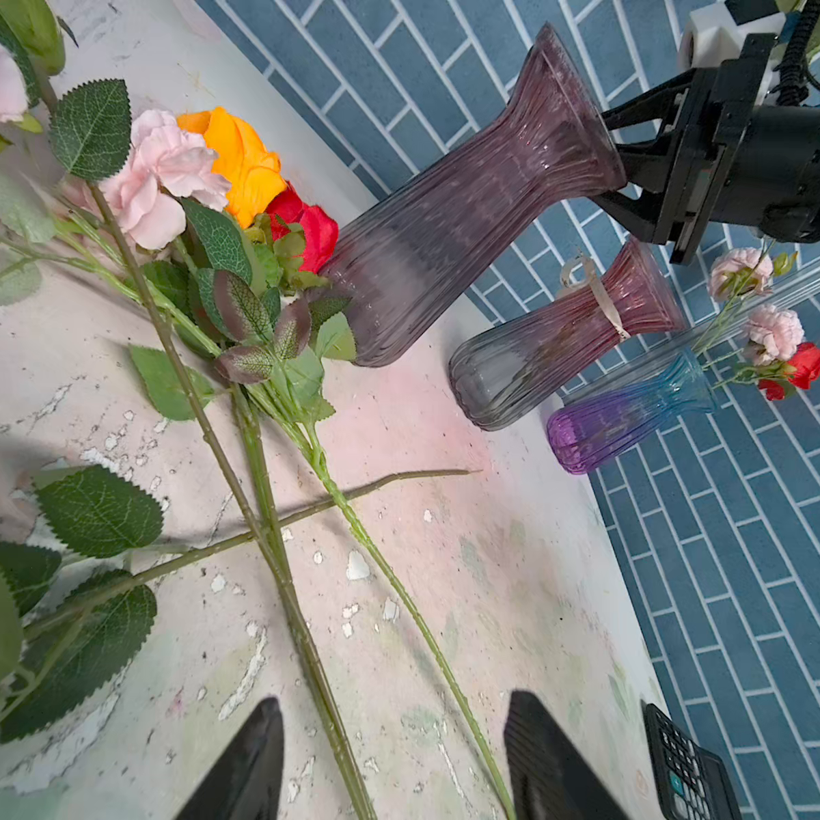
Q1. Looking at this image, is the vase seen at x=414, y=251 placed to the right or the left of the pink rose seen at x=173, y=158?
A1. right

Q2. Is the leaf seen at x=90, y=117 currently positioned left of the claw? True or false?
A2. true

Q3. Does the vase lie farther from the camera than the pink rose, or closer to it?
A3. farther

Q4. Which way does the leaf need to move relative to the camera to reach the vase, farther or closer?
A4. farther

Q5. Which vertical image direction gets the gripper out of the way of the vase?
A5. down

